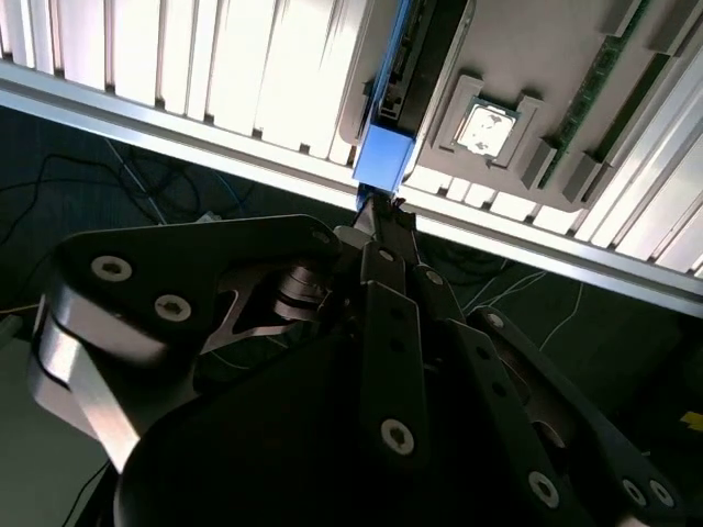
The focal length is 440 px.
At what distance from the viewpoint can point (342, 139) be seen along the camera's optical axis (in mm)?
341

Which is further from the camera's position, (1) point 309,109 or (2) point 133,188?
(2) point 133,188

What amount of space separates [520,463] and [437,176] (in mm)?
307

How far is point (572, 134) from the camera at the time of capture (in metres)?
0.298

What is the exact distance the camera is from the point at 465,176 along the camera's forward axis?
34.7 cm

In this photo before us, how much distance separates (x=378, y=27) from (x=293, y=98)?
0.262 ft

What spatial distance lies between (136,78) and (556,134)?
321mm

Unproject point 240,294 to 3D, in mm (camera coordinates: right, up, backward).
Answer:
(-25, -8, -99)

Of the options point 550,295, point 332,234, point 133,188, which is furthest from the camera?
point 550,295

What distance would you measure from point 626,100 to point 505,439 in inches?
12.72

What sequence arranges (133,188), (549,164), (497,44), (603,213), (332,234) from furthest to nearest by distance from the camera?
1. (133,188)
2. (603,213)
3. (549,164)
4. (497,44)
5. (332,234)

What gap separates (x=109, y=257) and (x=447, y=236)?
33.6 centimetres

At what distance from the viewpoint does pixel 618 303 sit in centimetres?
141.7

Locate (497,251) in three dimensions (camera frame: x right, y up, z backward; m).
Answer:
(0.132, 0.009, -0.389)

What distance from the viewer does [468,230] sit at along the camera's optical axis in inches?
14.96

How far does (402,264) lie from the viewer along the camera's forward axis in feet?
0.414

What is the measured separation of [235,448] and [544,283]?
147.9cm

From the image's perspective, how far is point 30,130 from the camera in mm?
1236

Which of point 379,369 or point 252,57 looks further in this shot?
point 252,57

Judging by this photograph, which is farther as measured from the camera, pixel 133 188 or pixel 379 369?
pixel 133 188

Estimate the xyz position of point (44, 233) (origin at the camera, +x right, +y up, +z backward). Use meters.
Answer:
(-1.001, 0.093, -1.410)

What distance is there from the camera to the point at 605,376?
5.242ft

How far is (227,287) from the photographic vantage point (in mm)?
94
